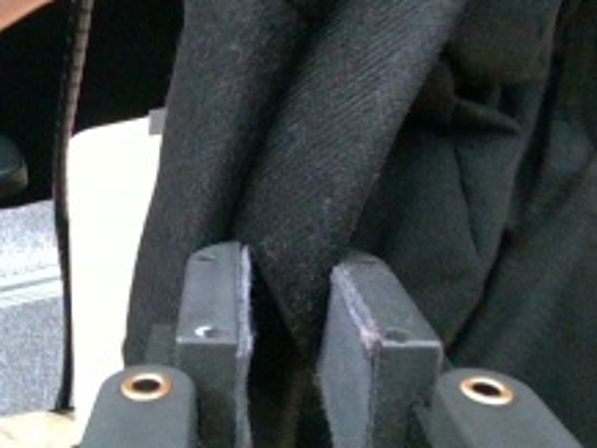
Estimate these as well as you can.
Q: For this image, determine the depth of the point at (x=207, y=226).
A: Approximately 11.1 centimeters.
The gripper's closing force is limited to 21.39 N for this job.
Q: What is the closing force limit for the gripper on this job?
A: The closing force limit is 21.39 N.
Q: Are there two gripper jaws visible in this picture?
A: Yes, two gripper jaws are visible.
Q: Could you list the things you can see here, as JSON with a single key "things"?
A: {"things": ["gripper jaws", "dark folded fabric", "white surface", "thin dark cord or strip", "grey surface"]}
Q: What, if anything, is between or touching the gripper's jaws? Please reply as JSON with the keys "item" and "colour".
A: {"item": "fabric", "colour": "black"}
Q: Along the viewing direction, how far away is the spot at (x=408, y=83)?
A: Estimated at 9.6 centimeters.
